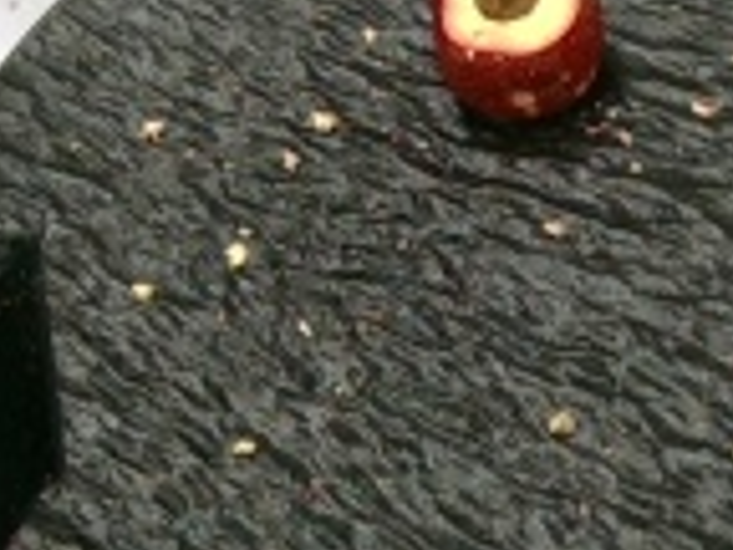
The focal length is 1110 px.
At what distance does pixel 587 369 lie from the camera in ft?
0.544

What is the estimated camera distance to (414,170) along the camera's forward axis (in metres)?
0.193

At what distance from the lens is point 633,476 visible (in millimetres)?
155

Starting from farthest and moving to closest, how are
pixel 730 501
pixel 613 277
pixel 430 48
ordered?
1. pixel 430 48
2. pixel 613 277
3. pixel 730 501

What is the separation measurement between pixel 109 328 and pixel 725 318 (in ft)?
0.330

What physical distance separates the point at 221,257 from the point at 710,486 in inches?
3.55

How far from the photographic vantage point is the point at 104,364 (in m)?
0.188

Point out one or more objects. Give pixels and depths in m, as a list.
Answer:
- plate (511, 33): 0.176 m

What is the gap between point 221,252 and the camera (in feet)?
0.640

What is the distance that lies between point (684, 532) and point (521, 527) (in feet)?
0.074

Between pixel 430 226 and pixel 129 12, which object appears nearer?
pixel 430 226

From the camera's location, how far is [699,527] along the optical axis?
14.9 centimetres

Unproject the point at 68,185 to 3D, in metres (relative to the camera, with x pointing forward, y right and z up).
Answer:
(0.205, -0.053, 0.016)

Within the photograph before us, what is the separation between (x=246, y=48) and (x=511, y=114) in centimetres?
5.6

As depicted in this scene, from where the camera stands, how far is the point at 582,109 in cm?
18.8

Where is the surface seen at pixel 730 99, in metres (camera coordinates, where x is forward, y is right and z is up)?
(0.178, 0.061, 0.029)

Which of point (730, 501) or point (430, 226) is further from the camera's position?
point (430, 226)

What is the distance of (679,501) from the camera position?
5.95 inches
